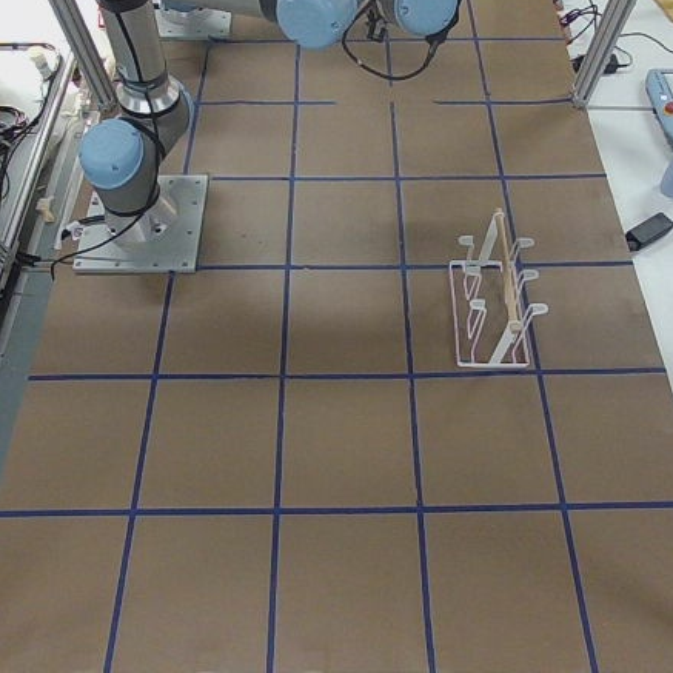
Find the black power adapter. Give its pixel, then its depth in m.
(636, 236), 1.277 m
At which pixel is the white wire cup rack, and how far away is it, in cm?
(492, 318), 111.7 cm
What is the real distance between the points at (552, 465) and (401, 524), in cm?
28.1
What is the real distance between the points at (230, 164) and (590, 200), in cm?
82.0
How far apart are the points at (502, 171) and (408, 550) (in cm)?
83.9
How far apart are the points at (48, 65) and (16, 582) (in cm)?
224.6
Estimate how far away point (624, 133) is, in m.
1.47
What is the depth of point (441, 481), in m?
0.97
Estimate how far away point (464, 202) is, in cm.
126.5
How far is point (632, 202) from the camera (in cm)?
135.8
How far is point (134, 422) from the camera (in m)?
1.03
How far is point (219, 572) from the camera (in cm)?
90.4
